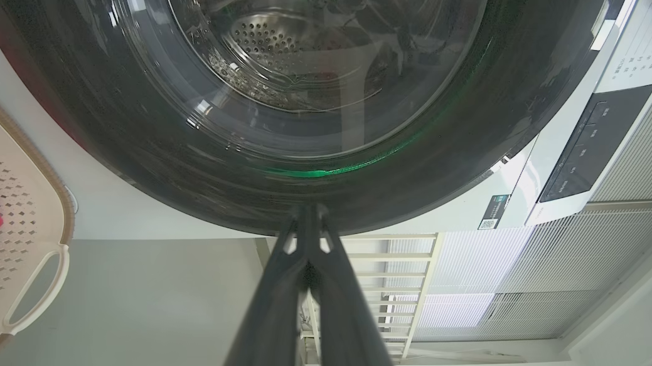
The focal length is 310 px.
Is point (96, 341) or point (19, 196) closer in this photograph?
point (19, 196)

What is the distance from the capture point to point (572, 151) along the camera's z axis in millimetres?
349

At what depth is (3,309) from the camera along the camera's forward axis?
295 millimetres

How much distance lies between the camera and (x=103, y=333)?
603mm

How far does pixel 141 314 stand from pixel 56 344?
9.70 inches

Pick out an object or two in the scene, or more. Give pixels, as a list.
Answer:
- shiny drum [270,50]

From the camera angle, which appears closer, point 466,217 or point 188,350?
point 466,217

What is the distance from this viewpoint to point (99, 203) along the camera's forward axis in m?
0.39

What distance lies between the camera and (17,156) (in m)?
0.32

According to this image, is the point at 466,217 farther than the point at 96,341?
No

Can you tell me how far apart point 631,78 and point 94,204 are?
0.63 meters

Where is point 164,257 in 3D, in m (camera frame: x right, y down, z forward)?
(-0.451, 0.210, 0.845)

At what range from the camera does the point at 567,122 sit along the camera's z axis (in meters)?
0.32

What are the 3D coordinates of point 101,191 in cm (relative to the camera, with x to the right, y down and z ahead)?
(-29.1, 1.2, 37.9)

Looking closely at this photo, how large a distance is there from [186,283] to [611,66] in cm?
106.5

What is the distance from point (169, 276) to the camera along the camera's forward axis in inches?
34.17

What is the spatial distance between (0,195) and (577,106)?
2.165 feet

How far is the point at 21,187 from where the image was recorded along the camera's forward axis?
0.34 m
